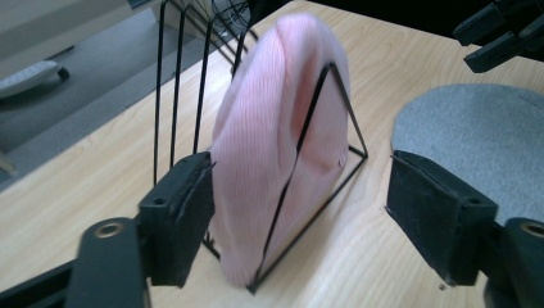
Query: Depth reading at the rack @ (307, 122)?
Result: Depth: 157 millimetres.
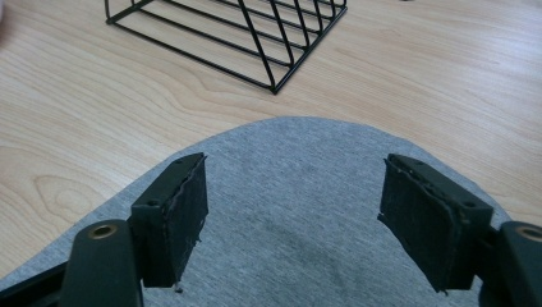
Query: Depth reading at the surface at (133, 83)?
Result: Depth: 223 millimetres.
